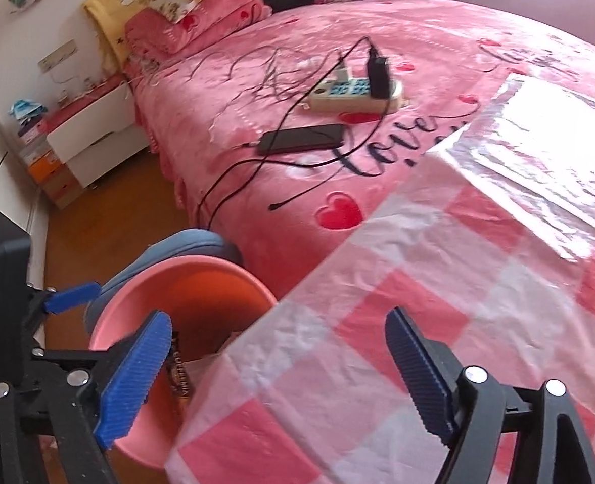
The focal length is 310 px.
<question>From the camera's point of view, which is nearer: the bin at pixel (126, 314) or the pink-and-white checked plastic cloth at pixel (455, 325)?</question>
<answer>pink-and-white checked plastic cloth</answer>
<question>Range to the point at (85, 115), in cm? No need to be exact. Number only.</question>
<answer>117</answer>
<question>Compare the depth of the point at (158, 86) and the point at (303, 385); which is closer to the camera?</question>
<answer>point at (303, 385)</answer>
